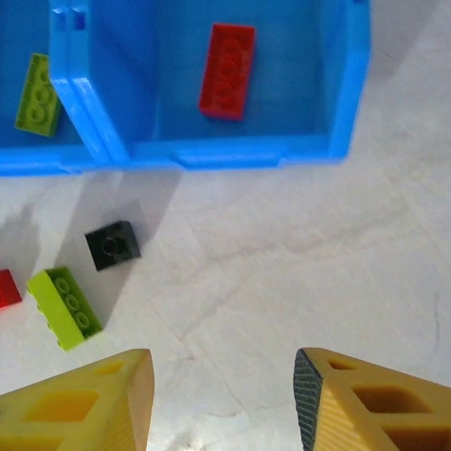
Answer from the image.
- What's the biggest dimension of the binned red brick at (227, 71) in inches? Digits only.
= 2.7
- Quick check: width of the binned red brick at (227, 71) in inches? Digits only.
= 1.3
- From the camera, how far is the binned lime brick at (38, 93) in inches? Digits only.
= 12.0
